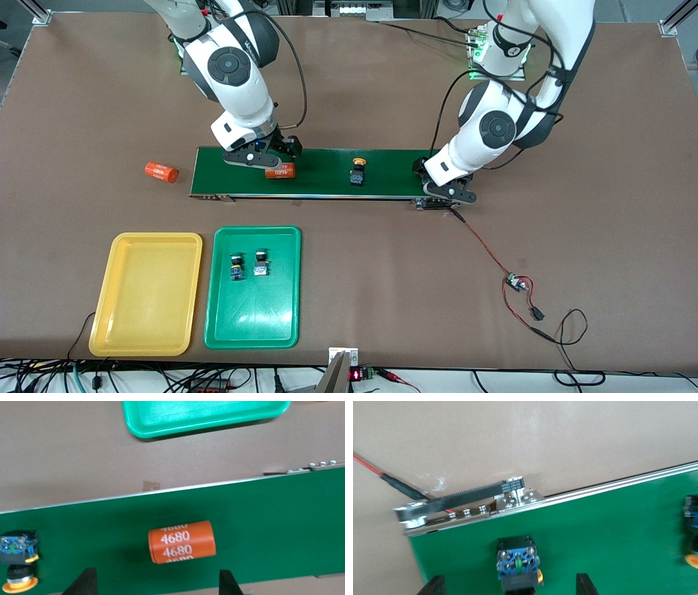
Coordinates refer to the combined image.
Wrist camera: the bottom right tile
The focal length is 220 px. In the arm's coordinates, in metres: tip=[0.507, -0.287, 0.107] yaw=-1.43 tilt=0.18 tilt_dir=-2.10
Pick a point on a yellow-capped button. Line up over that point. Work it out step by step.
Yellow-capped button: at (520, 577)
Going straight down, the gripper lands at: (509, 563)
Gap right in the picture ~ 0.008 m
Gap up in the picture ~ -0.011 m
Picture right, in the arm's axes = (cos(yaw), sin(yaw)) = (cos(-1.43), sin(-1.43)) = (0.140, -0.990)
Picture up, in the arm's axes = (-sin(yaw), cos(yaw)) = (0.990, 0.140)
Move = gap right * picture right + gap up * picture up = 0.008 * (0.140, -0.990) + (-0.011) * (0.990, 0.140) = (-0.010, -0.009) m
Target = tip + move = (0.507, -0.287) + (-0.010, -0.009) = (0.497, -0.296) m
Length of the move = sqrt((-0.010)**2 + (-0.009)**2) = 0.013 m
Lined up already (within 0.02 m)? 0.013 < 0.02, so yes
